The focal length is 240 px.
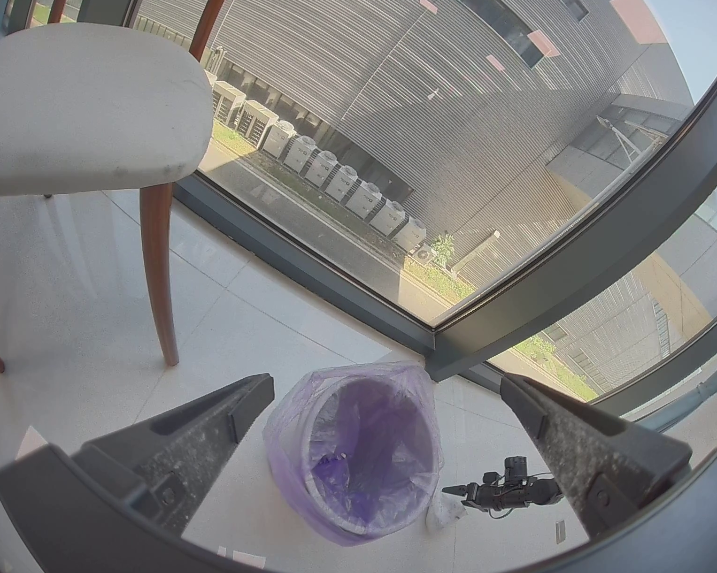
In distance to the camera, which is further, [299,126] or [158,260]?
[299,126]

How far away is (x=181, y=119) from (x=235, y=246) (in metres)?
0.507

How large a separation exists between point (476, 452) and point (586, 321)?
2.074ft

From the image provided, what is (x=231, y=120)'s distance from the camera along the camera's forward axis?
538 millimetres

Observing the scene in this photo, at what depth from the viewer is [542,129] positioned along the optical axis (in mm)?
398

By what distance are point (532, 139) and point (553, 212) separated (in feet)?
0.630

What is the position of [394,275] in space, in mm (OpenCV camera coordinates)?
(105, -31, 717)

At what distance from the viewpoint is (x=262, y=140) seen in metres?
0.559

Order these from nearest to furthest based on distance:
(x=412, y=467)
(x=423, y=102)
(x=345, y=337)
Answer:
(x=412, y=467) → (x=423, y=102) → (x=345, y=337)

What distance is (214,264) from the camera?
54.6 centimetres

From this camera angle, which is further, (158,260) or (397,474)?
(397,474)

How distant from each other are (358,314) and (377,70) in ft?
2.042

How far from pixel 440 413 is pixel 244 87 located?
1.084 meters

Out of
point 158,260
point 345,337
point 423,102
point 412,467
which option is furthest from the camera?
point 345,337

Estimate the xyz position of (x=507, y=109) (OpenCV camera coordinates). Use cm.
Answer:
(32.3, -38.4, 39.0)

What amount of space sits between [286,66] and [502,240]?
0.705 m

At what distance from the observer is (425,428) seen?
1.161 ft

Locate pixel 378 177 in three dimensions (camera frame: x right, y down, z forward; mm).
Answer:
(45, -260, 546)

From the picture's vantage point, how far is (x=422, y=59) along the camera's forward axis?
375 mm

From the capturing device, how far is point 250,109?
0.509m

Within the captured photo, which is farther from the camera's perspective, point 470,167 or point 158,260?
point 470,167

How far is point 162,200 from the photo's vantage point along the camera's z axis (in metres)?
0.159

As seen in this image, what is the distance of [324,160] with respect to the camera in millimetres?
543
